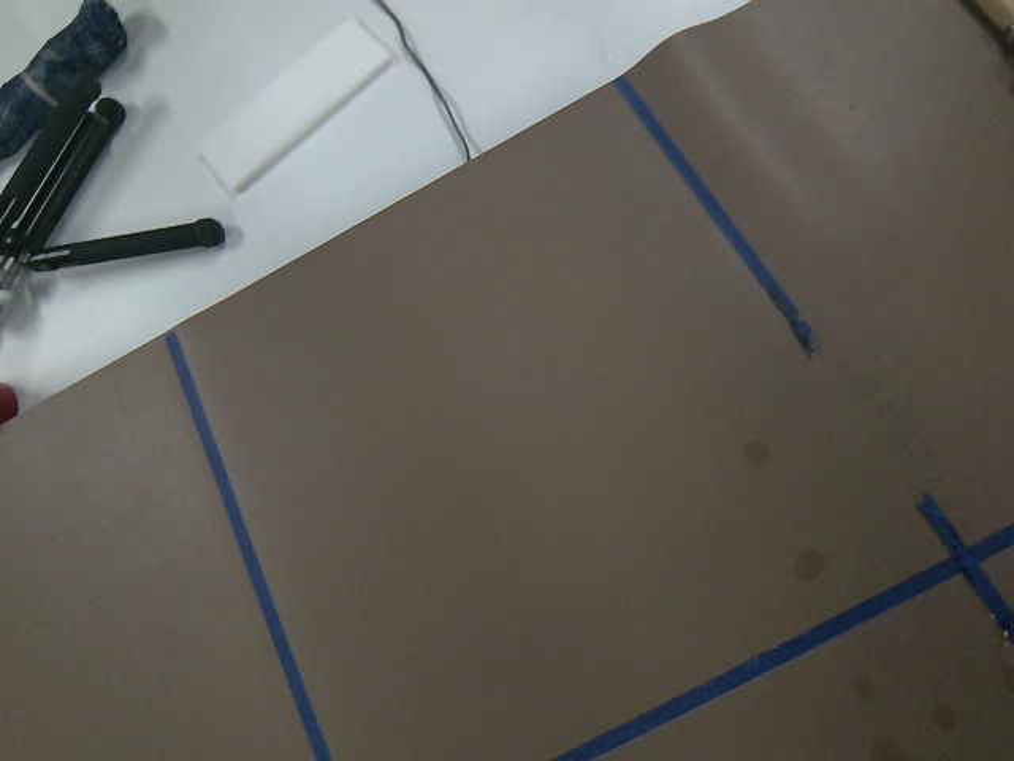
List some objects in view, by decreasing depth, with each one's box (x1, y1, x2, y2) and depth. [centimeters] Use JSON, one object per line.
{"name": "dark blue cloth", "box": [0, 0, 127, 160], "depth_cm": 76.5}
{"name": "black tripod", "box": [0, 79, 225, 290], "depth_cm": 73.1}
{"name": "white foam block", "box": [200, 19, 391, 193], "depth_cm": 72.9}
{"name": "red object", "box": [0, 384, 19, 425], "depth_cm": 68.9}
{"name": "blue tape strip", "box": [919, 495, 1014, 642], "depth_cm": 42.2}

